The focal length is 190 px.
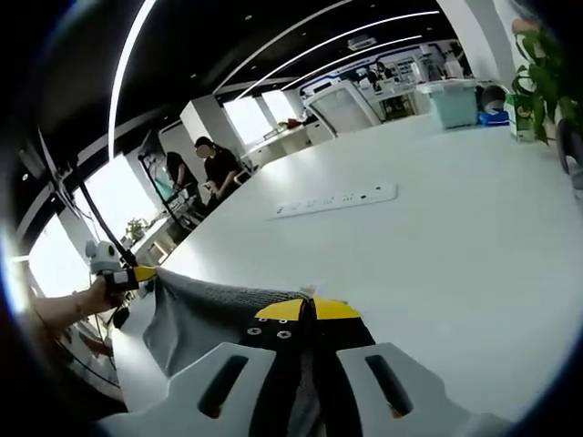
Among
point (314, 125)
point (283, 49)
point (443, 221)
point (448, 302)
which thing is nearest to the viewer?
point (448, 302)

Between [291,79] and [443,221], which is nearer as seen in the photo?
[443,221]

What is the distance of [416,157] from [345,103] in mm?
689

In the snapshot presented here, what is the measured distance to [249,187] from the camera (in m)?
0.83

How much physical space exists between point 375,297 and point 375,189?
0.21 meters

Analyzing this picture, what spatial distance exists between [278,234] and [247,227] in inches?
5.27

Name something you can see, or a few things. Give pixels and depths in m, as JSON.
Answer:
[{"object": "towel", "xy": [205, 314], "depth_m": 0.191}, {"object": "white power strip", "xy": [332, 199], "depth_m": 0.372}]

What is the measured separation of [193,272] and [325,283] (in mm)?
343

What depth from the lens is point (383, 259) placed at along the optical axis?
0.657 ft

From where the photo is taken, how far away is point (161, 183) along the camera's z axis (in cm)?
151.9

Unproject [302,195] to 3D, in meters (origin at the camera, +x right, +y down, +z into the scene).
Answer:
(0.001, -0.040, 0.463)

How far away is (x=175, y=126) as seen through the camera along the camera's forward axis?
370.5 centimetres

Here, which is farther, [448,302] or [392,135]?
[392,135]

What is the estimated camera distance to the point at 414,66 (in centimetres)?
214.5

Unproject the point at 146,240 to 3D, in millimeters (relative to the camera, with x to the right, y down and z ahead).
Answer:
(-1685, 313, 1552)

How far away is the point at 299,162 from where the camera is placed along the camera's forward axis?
0.77 m

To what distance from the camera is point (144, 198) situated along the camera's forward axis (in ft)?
10.47

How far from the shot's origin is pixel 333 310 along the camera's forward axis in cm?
8.7
